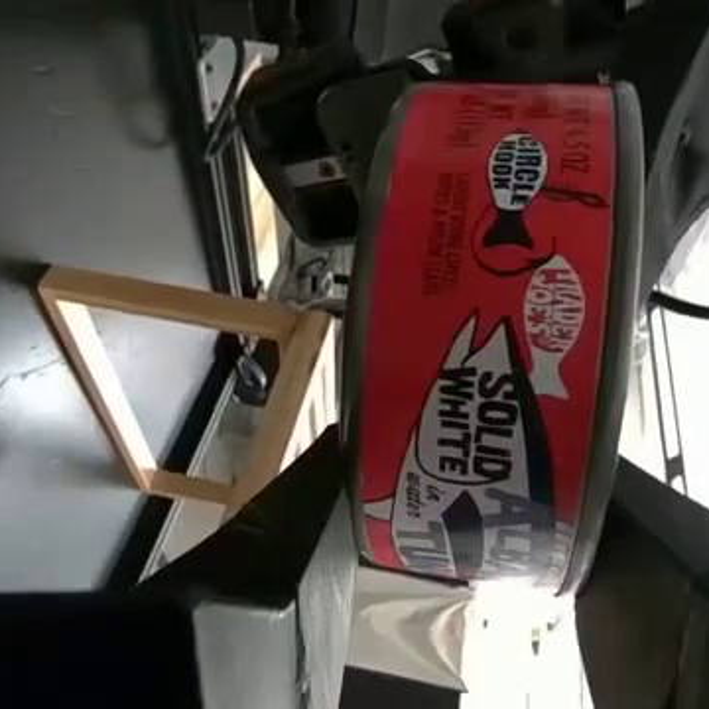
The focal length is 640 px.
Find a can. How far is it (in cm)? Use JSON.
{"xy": [491, 312], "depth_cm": 8.0}
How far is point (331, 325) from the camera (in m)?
0.363
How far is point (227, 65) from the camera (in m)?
0.497
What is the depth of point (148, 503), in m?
0.580
